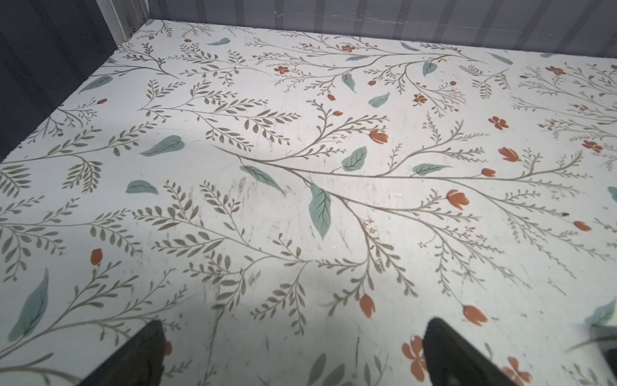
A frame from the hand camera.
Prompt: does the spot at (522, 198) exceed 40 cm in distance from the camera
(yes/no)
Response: No.

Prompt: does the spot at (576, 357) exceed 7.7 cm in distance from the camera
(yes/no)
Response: Yes.

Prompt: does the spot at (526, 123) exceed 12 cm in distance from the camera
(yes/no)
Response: Yes.

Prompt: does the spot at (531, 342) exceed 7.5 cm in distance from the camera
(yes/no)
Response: Yes.

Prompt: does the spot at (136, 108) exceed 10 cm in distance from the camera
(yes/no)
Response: Yes.

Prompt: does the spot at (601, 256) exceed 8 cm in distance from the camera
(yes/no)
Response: Yes.

